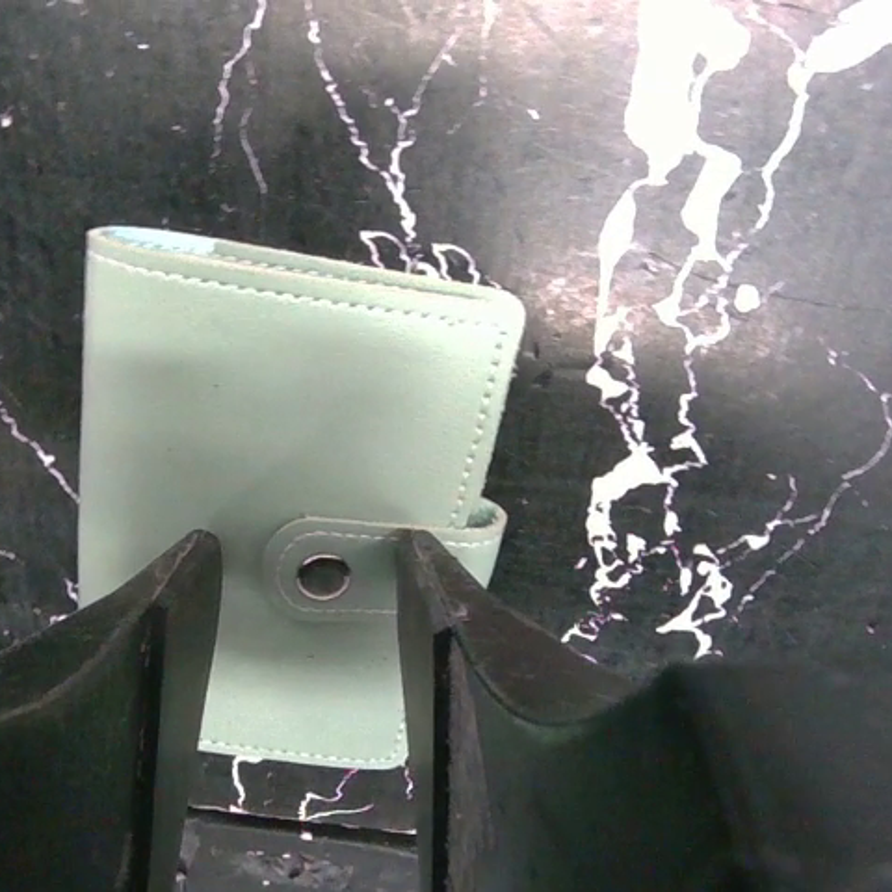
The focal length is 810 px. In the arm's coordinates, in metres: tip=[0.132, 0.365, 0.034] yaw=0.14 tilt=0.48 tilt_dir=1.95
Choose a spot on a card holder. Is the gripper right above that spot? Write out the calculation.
Card holder: at (296, 376)
Where the gripper would land: (305, 542)
Error right in the image ≈ 0.000 m
Error up in the image ≈ 0.032 m
Image right, in the arm's axes = (cos(yaw), sin(yaw)) = (cos(0.14), sin(0.14)) = (0.990, 0.140)
Image up, in the arm's axes = (-sin(yaw), cos(yaw)) = (-0.140, 0.990)
Move = error right × image right + error up × image up = 0.000 × (0.990, 0.140) + 0.032 × (-0.140, 0.990) = (-0.004, 0.032) m
Target = tip + move = (0.132, 0.365) + (-0.004, 0.032) = (0.128, 0.397) m
Length of the move = √((-0.004)² + 0.032²) = 0.032 m
Lined up (within 0.02 m)? 0.032 ≥ 0.02, so no
